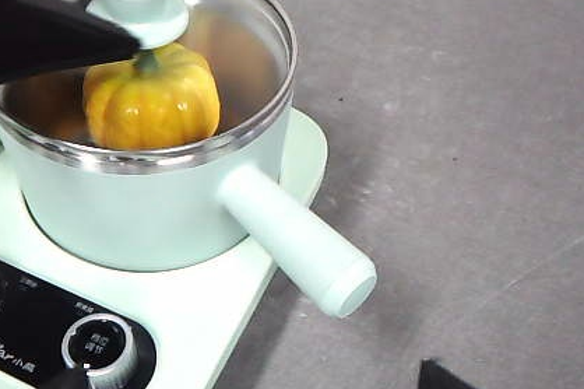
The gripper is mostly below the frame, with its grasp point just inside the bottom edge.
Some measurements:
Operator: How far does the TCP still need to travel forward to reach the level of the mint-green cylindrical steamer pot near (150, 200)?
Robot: 17.5 centimetres.
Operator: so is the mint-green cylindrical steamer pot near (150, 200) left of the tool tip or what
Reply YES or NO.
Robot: YES.
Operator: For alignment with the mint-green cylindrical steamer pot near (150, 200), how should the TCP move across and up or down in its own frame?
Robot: 4.8 centimetres left; 2.0 centimetres down.
